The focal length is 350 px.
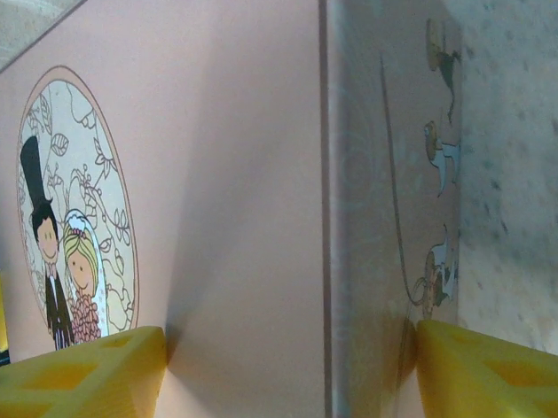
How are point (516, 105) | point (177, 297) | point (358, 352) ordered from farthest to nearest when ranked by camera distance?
point (516, 105)
point (177, 297)
point (358, 352)

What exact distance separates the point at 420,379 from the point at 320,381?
43mm

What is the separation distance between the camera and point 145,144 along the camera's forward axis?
0.089 m

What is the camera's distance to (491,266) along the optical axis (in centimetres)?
11.6

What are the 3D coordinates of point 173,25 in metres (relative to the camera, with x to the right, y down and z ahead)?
(-0.023, -0.041, 0.077)

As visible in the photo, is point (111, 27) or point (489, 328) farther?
point (489, 328)

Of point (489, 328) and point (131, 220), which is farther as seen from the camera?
point (489, 328)

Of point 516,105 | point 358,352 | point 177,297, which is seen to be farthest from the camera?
point 516,105

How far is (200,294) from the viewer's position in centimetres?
8.1

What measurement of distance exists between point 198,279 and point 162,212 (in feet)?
0.065

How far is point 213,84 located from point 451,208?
84 millimetres

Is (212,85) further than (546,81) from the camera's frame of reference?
No

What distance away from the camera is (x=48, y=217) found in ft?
0.482

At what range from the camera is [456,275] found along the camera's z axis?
0.391 ft

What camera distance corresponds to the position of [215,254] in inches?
2.98

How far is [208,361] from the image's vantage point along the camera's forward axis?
81 mm

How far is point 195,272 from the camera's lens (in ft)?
0.266

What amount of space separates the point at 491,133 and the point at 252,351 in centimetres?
10.1

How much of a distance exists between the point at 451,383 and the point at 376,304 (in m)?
0.026

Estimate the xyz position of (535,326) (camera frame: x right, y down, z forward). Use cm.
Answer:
(8.2, 3.8, 11.0)

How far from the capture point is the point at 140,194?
0.306 ft

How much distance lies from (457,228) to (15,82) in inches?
7.46

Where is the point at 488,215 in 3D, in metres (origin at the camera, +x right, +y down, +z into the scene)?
(0.070, 0.002, 0.115)
